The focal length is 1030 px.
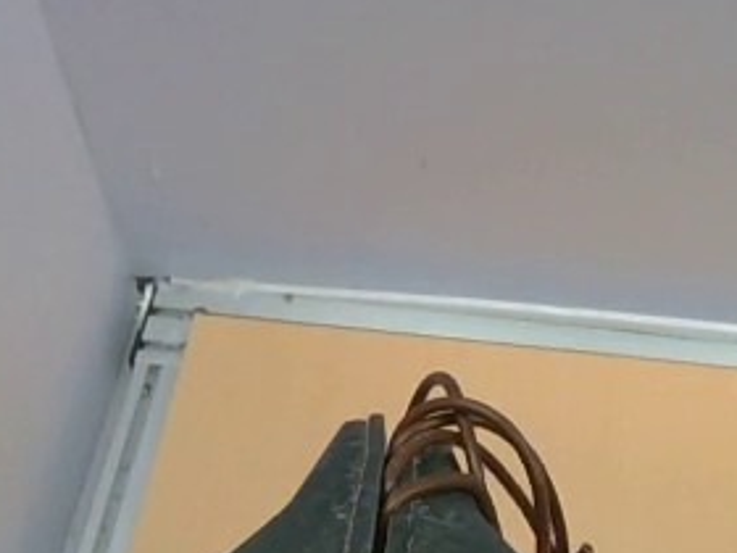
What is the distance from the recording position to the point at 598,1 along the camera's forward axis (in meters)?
0.526

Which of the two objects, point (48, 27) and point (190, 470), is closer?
point (48, 27)

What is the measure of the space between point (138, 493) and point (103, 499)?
0.092 feet

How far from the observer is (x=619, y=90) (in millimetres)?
569

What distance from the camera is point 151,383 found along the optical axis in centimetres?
71.6

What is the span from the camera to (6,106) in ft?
1.811

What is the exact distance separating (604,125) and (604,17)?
0.077 m

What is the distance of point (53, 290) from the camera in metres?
0.627

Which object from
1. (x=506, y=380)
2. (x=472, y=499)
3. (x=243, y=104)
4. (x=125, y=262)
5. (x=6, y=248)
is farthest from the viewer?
(x=125, y=262)

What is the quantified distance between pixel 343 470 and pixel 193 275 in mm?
653

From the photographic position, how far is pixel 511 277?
2.338 ft

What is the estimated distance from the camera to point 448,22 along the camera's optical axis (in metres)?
0.551

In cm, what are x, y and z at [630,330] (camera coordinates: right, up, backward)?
(18.6, -3.8, -71.9)

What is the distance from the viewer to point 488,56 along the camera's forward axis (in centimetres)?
56.5

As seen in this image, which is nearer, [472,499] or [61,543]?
[472,499]

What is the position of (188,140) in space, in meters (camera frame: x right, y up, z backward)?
(-0.111, 0.083, -0.653)

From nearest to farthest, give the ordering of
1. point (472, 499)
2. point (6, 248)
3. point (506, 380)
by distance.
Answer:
point (472, 499) < point (6, 248) < point (506, 380)

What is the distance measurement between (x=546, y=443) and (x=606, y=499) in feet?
0.174

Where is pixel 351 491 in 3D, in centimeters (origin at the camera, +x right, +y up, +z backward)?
(-0.2, -2.3, -11.2)

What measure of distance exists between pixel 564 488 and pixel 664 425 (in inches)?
3.33

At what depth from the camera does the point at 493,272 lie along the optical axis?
71.3 cm

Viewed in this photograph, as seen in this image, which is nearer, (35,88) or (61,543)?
(35,88)

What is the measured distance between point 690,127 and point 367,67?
0.187 meters
